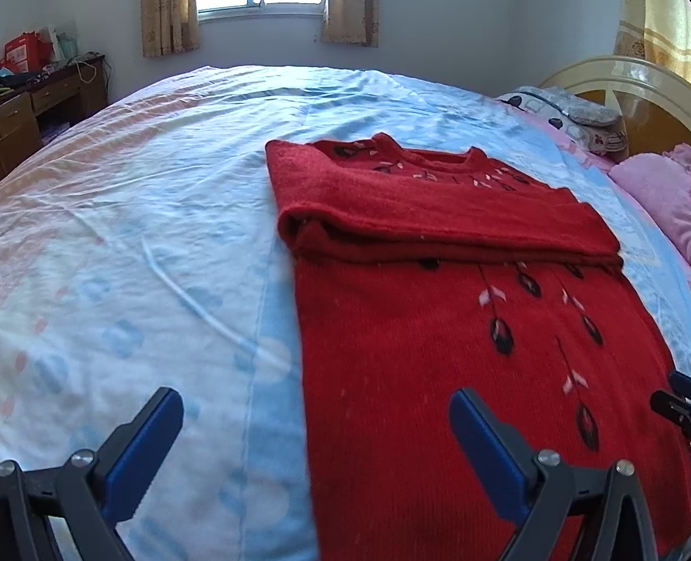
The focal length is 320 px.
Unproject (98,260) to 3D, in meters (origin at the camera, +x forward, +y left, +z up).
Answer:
(0.190, 0.186, 0.019)

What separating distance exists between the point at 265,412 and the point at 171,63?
231.6cm

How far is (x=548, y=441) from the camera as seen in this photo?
131 mm

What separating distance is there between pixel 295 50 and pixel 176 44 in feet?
2.508

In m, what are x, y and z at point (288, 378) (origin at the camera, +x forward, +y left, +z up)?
(0.151, 0.028, -0.048)

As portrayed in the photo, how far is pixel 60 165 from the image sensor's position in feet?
0.928

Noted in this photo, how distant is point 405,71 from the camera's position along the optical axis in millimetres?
1744

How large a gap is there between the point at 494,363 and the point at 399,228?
111 millimetres

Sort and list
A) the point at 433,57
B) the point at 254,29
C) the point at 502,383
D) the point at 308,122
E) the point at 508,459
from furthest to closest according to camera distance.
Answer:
the point at 433,57, the point at 254,29, the point at 308,122, the point at 502,383, the point at 508,459

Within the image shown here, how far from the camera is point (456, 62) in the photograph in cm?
169.4

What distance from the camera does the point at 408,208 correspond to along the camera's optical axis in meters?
0.247

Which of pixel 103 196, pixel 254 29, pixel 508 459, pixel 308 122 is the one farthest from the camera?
pixel 254 29

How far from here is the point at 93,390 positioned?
122 mm

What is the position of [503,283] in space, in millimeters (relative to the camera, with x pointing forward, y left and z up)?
(218, -118, -1)

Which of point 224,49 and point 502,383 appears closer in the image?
point 502,383

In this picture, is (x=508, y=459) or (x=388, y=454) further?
(x=388, y=454)

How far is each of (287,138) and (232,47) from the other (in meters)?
1.873

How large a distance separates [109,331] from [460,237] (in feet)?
0.808

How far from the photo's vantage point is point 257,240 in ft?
0.741

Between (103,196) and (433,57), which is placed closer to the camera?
(103,196)

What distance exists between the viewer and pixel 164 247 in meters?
0.209

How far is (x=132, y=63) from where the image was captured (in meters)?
1.426

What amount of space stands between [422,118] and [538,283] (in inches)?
17.73
